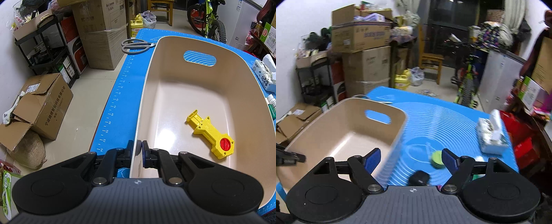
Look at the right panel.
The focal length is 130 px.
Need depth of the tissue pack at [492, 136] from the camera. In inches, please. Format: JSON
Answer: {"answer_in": 13.8}
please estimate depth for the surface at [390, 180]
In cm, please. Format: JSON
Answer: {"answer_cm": 29.0}
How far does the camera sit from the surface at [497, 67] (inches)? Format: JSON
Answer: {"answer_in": 46.8}
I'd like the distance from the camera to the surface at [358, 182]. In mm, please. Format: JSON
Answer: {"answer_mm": 61}
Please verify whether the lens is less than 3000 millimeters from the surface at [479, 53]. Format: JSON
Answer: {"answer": true}
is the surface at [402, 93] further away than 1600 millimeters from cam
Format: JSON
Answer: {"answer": false}
